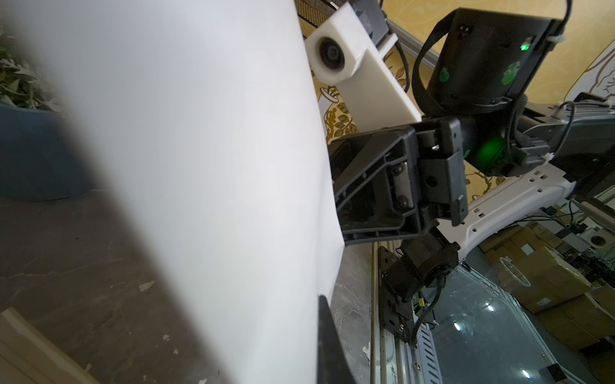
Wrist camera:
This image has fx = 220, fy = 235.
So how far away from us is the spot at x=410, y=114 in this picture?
Around 13 centimetres.
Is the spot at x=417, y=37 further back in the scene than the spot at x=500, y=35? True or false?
True.
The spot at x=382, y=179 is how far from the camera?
Around 12 centimetres.
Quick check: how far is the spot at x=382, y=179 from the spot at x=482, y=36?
Around 11 centimetres.
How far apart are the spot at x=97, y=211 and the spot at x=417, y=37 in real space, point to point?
Around 73 centimetres.
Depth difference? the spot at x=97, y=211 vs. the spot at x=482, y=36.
Around 13 centimetres.
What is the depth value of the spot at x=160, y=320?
Around 23 centimetres.
